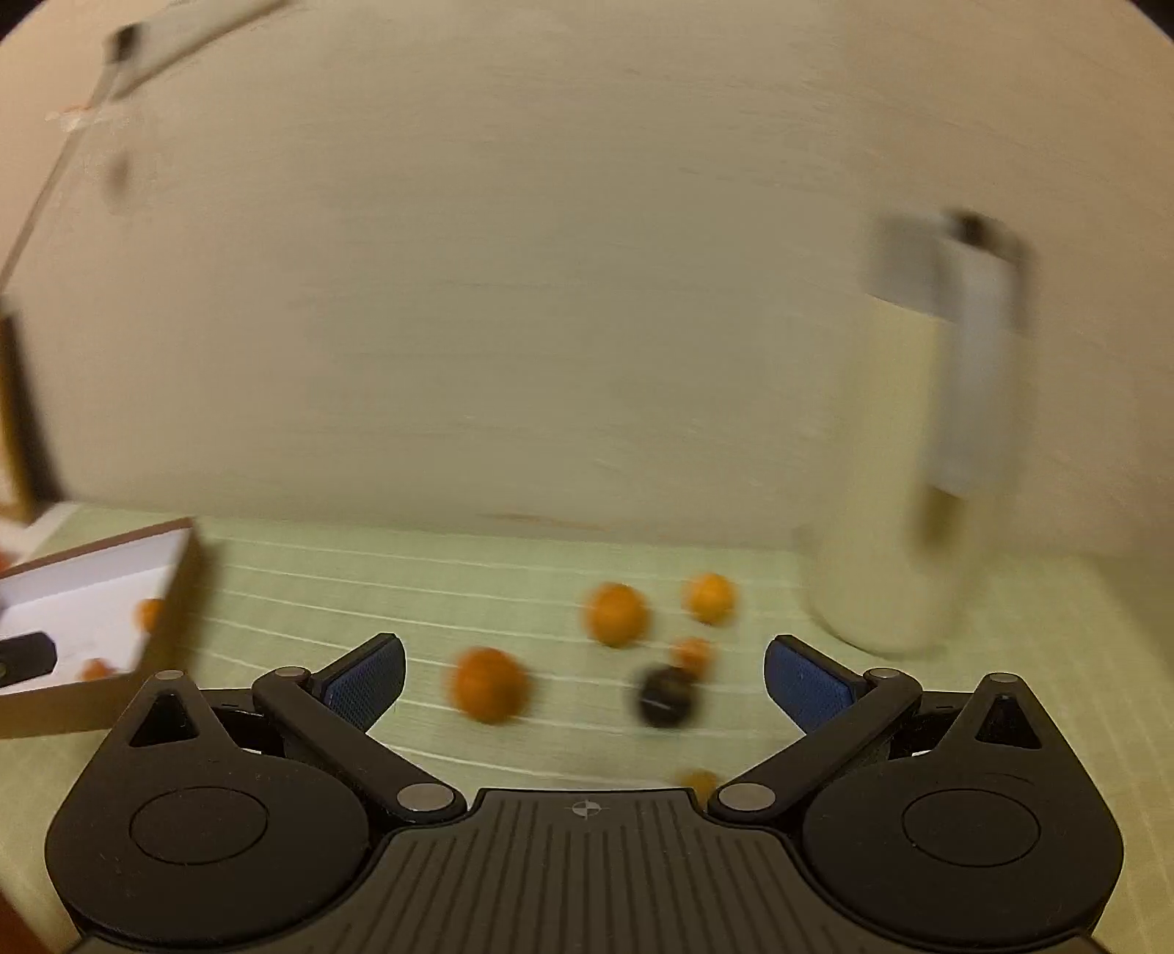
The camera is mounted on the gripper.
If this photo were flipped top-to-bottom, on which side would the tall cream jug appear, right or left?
right
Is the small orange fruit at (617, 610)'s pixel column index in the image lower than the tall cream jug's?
yes
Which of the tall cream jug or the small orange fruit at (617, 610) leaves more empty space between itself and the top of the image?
the small orange fruit
